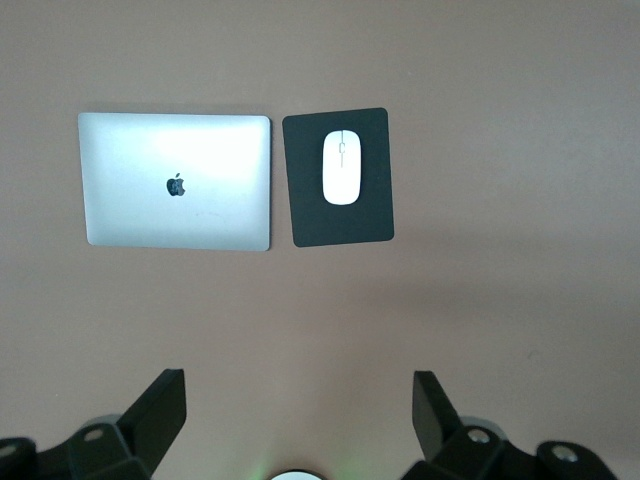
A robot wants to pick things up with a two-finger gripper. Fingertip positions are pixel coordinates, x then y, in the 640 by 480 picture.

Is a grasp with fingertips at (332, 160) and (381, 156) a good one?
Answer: No

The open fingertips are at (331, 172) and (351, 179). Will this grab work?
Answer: No

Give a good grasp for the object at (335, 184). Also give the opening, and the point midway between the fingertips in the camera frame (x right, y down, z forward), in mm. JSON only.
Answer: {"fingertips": [[317, 167], [366, 167]], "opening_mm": 76, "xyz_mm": [29, -120, 610]}

